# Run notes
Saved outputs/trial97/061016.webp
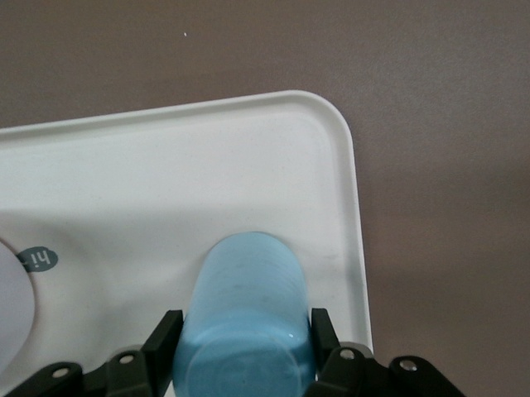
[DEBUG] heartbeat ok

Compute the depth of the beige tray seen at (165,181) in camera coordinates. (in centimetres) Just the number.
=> 19.4
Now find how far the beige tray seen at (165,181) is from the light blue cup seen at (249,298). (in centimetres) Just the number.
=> 9.7
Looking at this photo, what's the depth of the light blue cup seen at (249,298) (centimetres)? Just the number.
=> 13.3
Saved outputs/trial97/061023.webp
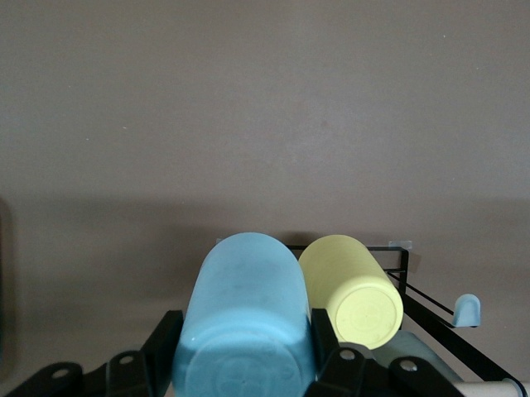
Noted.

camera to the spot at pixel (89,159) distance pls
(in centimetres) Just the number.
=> 34.2
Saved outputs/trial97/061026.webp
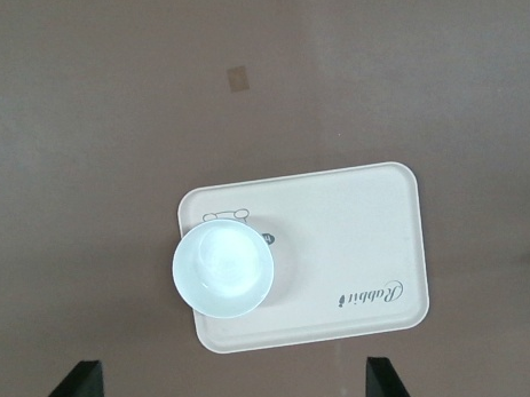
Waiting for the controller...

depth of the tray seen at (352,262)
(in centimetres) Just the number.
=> 57.6
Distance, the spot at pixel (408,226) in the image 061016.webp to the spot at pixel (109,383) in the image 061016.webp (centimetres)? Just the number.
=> 17.9
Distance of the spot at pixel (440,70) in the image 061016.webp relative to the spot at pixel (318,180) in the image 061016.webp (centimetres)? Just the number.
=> 10.0
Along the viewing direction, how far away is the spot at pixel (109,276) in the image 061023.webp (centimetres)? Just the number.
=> 35.8
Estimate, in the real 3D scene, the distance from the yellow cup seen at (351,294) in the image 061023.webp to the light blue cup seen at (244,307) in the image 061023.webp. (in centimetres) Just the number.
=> 11.4
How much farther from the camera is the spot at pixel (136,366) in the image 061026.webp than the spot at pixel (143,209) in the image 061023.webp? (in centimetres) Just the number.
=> 23.5
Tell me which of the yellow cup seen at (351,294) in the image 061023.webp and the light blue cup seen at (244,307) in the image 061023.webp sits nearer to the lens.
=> light blue cup
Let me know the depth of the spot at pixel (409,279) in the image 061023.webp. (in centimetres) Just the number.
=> 40.6
